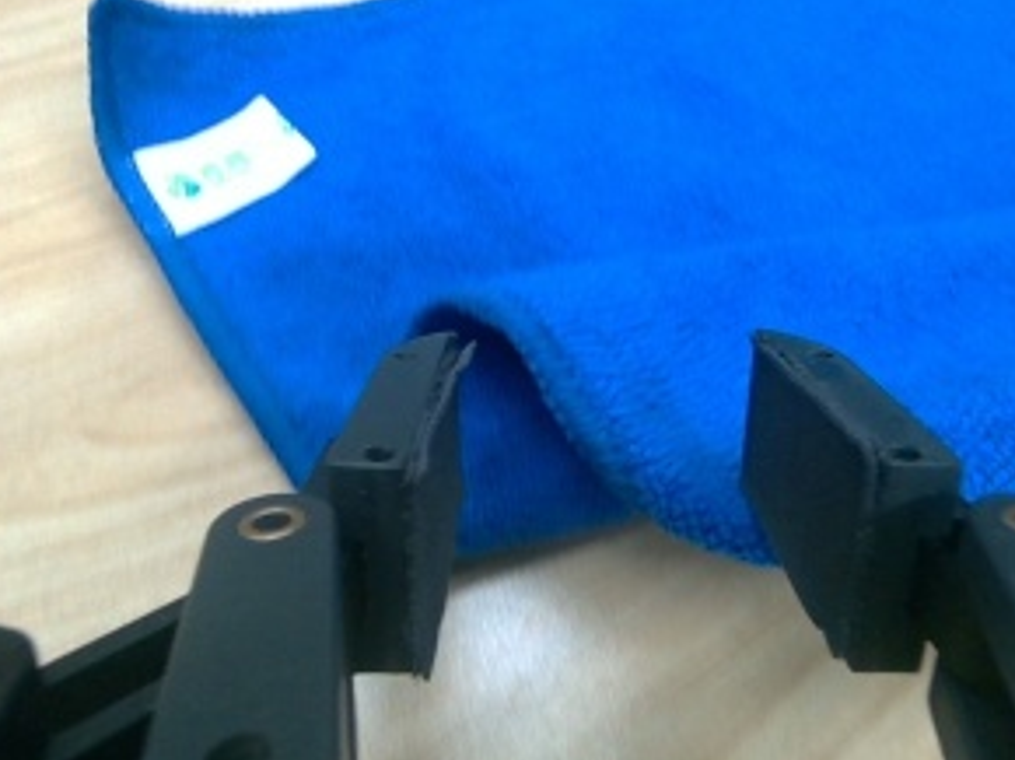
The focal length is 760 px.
direct distance the cloth at <607, 439>–the small white label at <218, 166>: 111 mm
the small white label at <218, 166> estimated length: 35 mm
farther from viewpoint the cloth at <607, 439> vs the small white label at <218, 166>: The small white label
